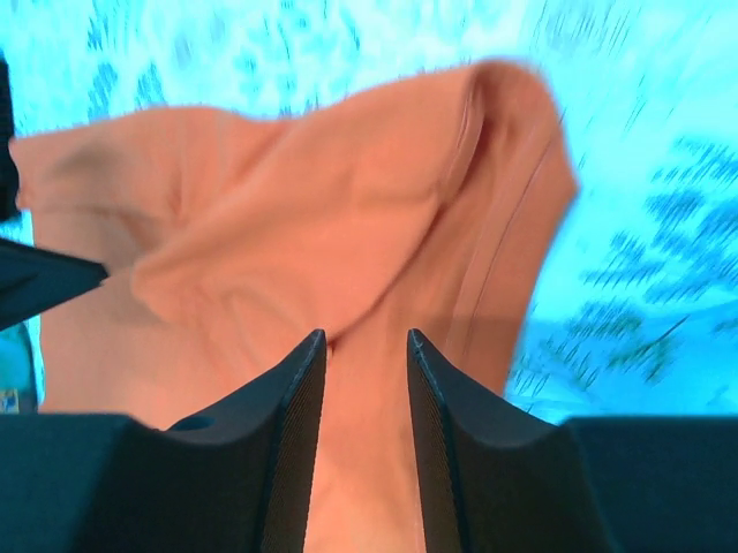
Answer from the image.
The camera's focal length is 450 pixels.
the orange cloth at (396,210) left or right of hand: right
fingertips to the orange cloth along approach axis: 68 mm
